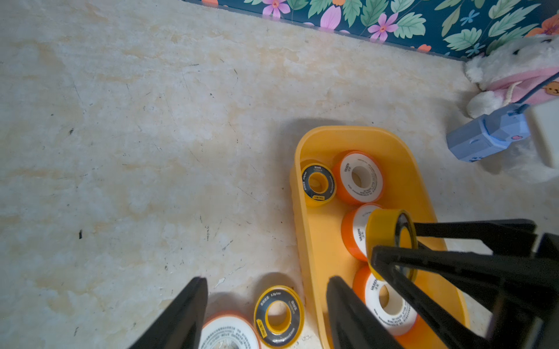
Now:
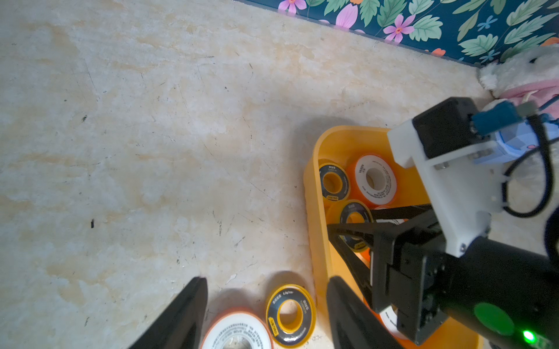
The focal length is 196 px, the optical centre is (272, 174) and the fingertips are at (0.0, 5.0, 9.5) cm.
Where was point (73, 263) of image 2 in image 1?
[62, 275]
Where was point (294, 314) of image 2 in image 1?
[283, 315]
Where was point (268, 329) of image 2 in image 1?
[256, 331]
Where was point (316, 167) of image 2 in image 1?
[298, 169]
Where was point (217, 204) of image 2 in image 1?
[205, 209]
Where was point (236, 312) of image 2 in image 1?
[224, 315]
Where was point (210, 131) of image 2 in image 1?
[196, 137]
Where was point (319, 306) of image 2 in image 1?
[308, 306]
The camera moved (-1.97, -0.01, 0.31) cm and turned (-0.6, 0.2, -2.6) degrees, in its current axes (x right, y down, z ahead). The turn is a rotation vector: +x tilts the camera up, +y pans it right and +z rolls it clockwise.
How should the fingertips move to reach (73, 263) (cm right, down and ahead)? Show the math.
In image 1: (62, 275)
Lens distortion: small
Corrected for the turn = (62, 275) rotated by (0.6, -0.2, 2.6) degrees = (57, 263)
Disparity in x = 57 − 73 = -16 px
Pixels from centre = 57 − 272 = -215 px
Depth = (focal length × move right − pixels from centre × move ahead) / disparity = (196 × (-1.97) − (-215) × 0.31) / (-16) = (-386.12 − (-66.65)) / (-16) = -319.47 / (-16) = 20.0 cm
Right of the camera ≈ -20.4 cm
Down from the camera ≈ 8.6 cm
From the fingertips = (right, down, depth) − fingertips = (-20.4, 8.6, 20.0) − (0.0, 5.0, 9.5) = (-20.4, 3.6, 10.5) cm
If I closed now, would that point be between the fingertips? no
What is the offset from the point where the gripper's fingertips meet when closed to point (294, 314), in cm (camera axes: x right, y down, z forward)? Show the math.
In image 1: (283, 315)
Lens distortion: small
Corrected for the turn = (283, 315) rotated by (0.6, -0.2, 2.6) degrees = (276, 312)
Disparity in x = 276 − 294 = -18 px
Pixels from centre = 276 − 272 = 4 px
Depth = (focal length × move right − pixels from centre × move ahead) / disparity = (196 × (-1.97) − 4 × 0.31) / (-18) = (-386.12 − 1.24) / (-18) = -387.36 / (-18) = 21.5 cm
Right of the camera ≈ 2.5 cm
Down from the camera ≈ 14.5 cm
From the fingertips = (right, down, depth) − fingertips = (2.5, 14.5, 21.5) − (0.0, 5.0, 9.5) = (2.5, 9.5, 12.0) cm
If I closed now, would that point be between the fingertips? no
